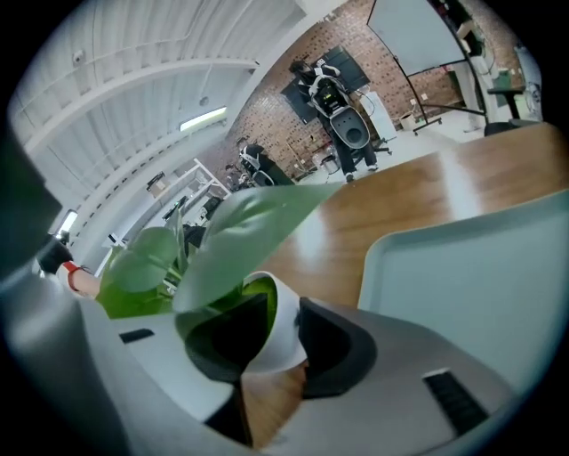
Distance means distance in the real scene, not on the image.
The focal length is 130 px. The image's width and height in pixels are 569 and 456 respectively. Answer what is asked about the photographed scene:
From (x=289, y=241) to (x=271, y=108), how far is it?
3.60 metres

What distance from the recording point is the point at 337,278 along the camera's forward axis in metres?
0.18

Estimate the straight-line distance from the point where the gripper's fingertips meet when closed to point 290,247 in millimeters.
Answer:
206

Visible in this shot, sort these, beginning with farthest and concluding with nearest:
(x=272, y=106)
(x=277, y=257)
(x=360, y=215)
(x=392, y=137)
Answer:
(x=272, y=106)
(x=392, y=137)
(x=277, y=257)
(x=360, y=215)

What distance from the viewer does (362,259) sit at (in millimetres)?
168

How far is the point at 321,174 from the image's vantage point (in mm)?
2827

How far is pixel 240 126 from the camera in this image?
3.20m

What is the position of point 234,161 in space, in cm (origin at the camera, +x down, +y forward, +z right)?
(-228.8, 424.8, -176.9)

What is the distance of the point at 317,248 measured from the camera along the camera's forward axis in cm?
24.6

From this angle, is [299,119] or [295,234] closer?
[295,234]

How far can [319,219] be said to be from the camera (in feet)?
1.01

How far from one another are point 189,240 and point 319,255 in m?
1.24

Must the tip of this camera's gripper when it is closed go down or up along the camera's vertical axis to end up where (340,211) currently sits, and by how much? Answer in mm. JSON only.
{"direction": "up", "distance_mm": 87}

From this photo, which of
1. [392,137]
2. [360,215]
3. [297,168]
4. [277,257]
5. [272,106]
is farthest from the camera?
[297,168]

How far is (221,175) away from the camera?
16.366 ft

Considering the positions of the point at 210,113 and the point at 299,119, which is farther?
the point at 299,119

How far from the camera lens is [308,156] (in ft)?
10.16

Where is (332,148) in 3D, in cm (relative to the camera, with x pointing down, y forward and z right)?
(-152.5, 229.4, 92.8)

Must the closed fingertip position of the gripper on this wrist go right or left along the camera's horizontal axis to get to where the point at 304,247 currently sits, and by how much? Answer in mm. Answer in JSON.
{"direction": "right", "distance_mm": 48}

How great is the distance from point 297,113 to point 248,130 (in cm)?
200.2

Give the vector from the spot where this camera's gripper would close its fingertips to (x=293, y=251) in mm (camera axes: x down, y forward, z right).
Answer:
(1, 184, 26)

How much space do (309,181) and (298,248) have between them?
3021 mm

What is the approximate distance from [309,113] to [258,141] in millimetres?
2034

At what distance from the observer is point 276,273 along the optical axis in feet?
0.90

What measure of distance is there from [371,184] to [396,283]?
0.22 meters

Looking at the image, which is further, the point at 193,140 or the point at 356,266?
the point at 193,140

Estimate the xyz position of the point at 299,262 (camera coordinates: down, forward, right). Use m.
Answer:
(0.068, 0.255, 0.028)
